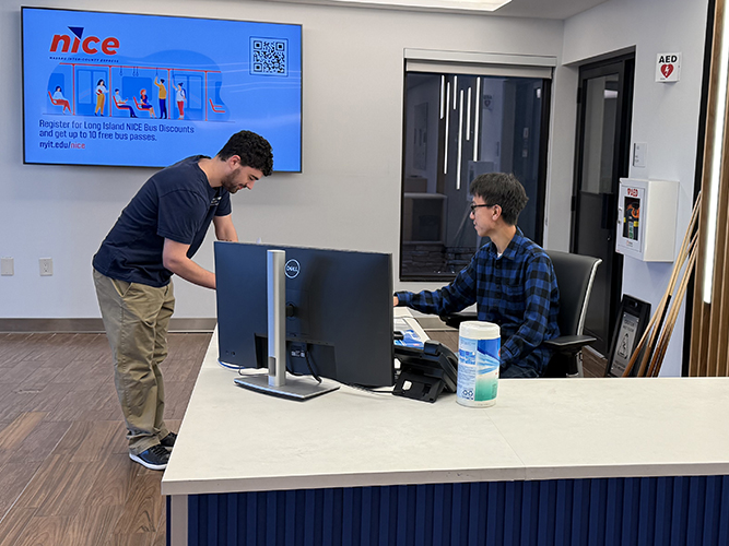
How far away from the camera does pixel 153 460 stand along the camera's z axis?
3.82 metres

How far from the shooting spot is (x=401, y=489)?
177 centimetres

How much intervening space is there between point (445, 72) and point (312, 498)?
17.5 ft

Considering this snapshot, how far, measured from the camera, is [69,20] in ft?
20.5

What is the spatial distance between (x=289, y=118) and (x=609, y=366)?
312cm

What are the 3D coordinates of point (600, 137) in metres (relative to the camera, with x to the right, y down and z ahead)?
(1.64, -0.95, 6.09)

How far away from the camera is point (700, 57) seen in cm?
437

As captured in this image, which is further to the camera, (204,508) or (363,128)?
(363,128)

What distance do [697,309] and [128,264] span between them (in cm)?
241

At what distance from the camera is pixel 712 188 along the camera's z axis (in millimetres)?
3806

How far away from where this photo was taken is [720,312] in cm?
364

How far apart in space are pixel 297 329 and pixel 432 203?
4679 mm

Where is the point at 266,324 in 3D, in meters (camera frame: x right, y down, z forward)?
(-0.26, 0.14, 2.45)

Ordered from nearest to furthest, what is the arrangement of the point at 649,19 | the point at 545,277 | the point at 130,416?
the point at 545,277
the point at 130,416
the point at 649,19

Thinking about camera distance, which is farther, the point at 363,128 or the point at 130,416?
the point at 363,128

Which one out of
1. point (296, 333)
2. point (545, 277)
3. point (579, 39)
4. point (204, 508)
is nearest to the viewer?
point (204, 508)

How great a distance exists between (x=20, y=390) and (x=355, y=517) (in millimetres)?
3793

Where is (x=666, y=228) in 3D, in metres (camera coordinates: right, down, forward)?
(1.62, -0.24, 4.68)

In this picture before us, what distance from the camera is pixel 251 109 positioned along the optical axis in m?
6.44

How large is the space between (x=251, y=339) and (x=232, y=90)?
166 inches

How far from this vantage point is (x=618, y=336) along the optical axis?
15.8 ft

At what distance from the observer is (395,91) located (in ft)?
21.5

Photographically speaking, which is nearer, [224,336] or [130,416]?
[224,336]
